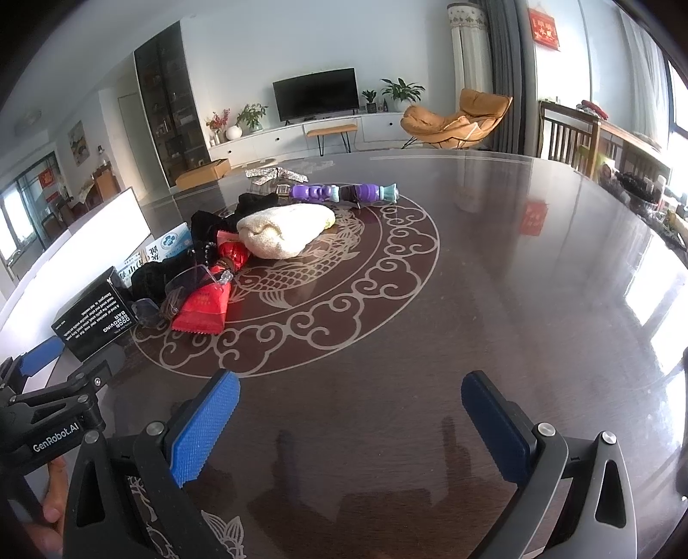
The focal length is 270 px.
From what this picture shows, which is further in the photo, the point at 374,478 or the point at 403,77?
the point at 403,77

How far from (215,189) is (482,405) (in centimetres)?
59.5

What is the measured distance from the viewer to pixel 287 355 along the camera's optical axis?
16.5cm

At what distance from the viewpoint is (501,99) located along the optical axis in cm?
135.8

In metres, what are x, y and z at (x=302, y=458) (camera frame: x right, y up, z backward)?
(-0.023, -0.083, -0.116)

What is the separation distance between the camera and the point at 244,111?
2291 mm

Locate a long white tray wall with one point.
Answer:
(107,224)

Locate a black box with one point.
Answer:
(96,316)

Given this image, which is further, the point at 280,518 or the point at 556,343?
the point at 556,343

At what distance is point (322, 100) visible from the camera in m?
2.24

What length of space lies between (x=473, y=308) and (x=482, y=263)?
5.7cm

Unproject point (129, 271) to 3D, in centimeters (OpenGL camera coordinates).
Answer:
(-26.6, 2.9, -23.8)

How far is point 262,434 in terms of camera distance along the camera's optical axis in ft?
0.42

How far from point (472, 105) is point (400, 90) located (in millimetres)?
836

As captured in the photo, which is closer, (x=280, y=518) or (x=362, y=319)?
(x=280, y=518)

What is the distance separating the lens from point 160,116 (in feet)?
7.02

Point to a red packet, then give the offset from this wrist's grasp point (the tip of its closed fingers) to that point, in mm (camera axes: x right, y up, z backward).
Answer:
(202, 310), offset (-114, 25, -53)

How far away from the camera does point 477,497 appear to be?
8.7cm

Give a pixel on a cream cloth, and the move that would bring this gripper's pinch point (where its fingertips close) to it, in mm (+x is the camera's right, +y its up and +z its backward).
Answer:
(286, 230), offset (-52, 89, -79)

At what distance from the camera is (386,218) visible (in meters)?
0.28

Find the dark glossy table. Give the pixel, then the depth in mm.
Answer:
(494,301), 174 mm

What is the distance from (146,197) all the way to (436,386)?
4.52 m

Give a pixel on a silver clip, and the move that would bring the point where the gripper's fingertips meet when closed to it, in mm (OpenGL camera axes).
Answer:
(275, 174), offset (-96, 194, -182)
